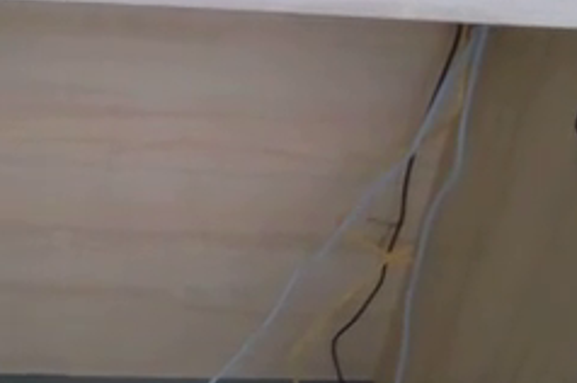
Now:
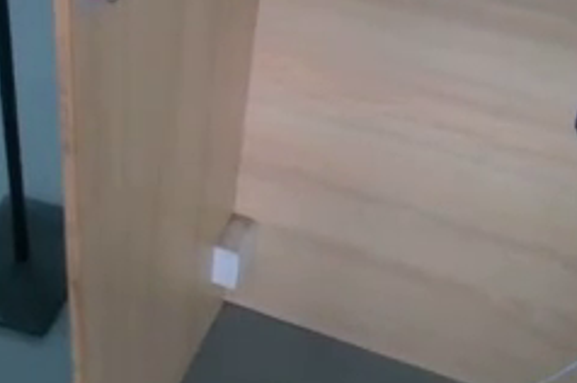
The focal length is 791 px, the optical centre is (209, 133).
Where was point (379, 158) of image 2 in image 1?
[9, 187]
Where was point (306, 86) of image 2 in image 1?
out of view
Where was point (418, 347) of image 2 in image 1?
[117, 358]
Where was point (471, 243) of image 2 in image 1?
[130, 246]
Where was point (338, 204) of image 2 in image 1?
out of view
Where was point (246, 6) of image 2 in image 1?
out of view
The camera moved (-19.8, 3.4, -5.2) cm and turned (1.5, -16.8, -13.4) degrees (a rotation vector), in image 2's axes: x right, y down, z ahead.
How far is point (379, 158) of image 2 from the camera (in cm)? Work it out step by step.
In image 1: (9, 187)
Lens distortion: small
Without the rotation = (9, 187) rotated by (-1.5, 16.8, 13.4) degrees = (234, 186)
Shift in x = 234 - 379 = -145 px
Pixels from centre = 234 - 209 = 25 px
Depth = (focal length * move right - pixels from centre * move ahead) / shift = (791 * (-19.8) - 25 * (-5.2)) / (-145) = (-15661.8 - (-130)) / (-145) = -15531.8 / (-145) = 107.1 cm
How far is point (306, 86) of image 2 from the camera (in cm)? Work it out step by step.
In image 1: out of view, so can't triangulate
Estimated depth ~ 103.6 cm
